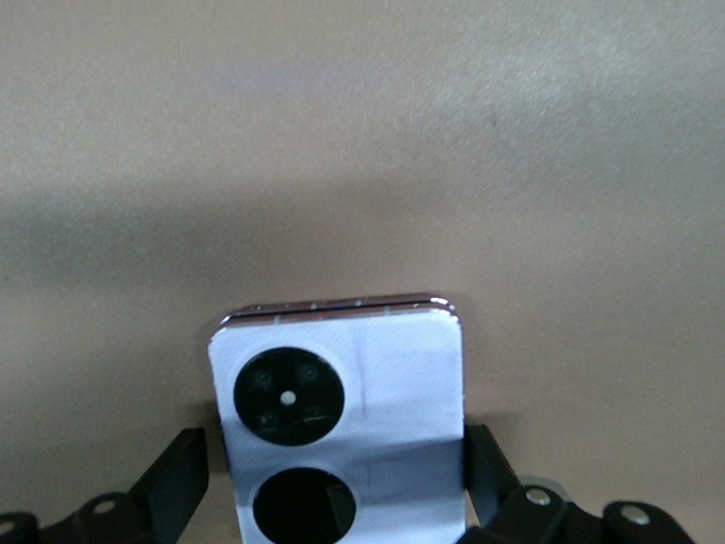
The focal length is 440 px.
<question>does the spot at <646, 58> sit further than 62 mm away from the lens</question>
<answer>Yes</answer>
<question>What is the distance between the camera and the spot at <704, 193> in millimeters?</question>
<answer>About 132 mm</answer>
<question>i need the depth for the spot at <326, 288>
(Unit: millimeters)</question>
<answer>About 136 mm</answer>
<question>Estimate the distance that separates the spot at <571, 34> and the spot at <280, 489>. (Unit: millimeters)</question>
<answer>About 156 mm</answer>
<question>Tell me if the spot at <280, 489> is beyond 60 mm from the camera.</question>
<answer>Yes</answer>
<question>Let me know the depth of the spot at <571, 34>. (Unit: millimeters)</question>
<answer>About 121 mm</answer>
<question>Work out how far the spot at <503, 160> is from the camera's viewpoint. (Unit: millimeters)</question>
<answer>About 128 mm</answer>
